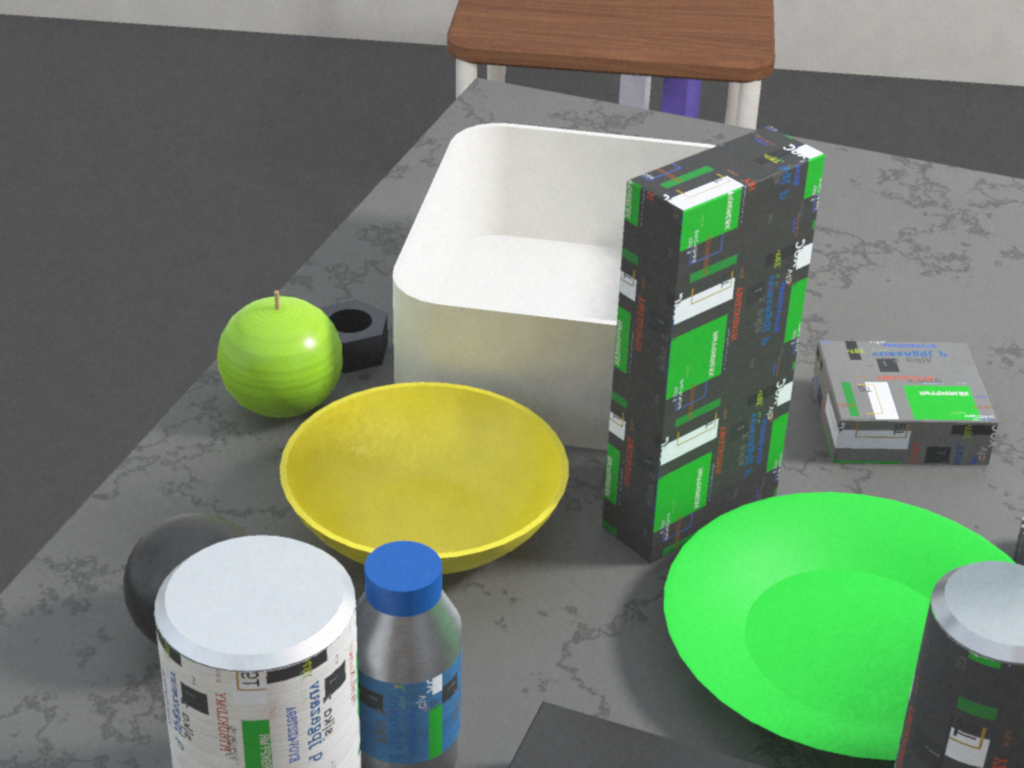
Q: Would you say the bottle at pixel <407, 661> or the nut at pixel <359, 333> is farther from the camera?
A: the nut
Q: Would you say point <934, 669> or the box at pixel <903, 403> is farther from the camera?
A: the box at pixel <903, 403>
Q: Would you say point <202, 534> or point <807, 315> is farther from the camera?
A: point <807, 315>
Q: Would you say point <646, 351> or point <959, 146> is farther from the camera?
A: point <959, 146>
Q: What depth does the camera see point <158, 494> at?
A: 87.7 cm
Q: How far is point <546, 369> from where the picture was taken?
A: 89.5 cm
